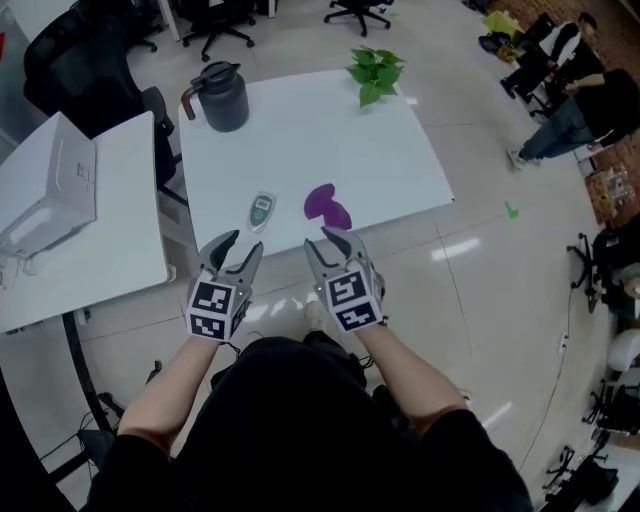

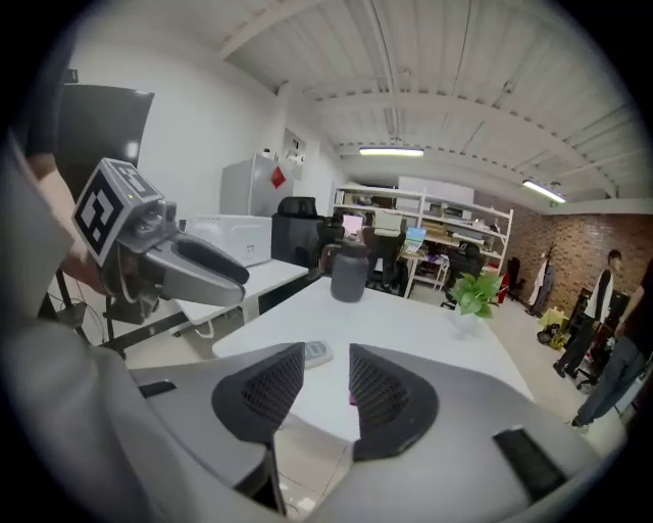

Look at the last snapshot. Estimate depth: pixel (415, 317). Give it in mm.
506 millimeters
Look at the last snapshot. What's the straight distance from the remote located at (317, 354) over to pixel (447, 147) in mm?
4004 millimeters
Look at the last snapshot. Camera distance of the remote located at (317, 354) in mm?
299 millimeters
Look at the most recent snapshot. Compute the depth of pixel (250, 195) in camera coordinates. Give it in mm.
1077 millimeters
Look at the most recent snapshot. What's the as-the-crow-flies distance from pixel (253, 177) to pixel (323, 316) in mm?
1162 millimeters
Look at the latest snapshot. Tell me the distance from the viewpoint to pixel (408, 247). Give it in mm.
2300 millimeters
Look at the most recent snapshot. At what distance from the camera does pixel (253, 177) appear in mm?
1039 millimeters
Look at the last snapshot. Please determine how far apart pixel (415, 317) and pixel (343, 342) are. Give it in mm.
316 millimeters
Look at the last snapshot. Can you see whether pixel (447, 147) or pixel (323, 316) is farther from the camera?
pixel (447, 147)
